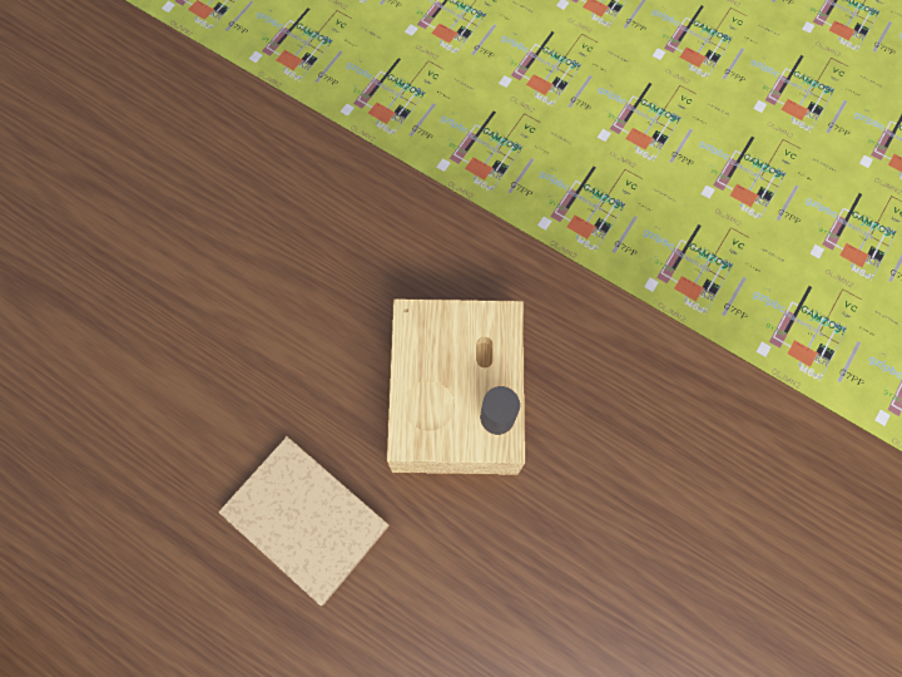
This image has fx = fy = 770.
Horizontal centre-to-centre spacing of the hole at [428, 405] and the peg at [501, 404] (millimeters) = 65
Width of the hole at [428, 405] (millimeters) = 48
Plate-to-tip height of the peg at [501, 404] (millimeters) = 53
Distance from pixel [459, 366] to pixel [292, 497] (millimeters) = 206
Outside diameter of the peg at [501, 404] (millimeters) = 33
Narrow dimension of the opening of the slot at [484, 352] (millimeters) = 16
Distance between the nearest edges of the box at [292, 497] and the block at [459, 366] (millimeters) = 41
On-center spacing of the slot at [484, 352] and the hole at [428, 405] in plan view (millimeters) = 74
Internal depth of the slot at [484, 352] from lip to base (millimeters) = 19
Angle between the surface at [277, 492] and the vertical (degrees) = 90
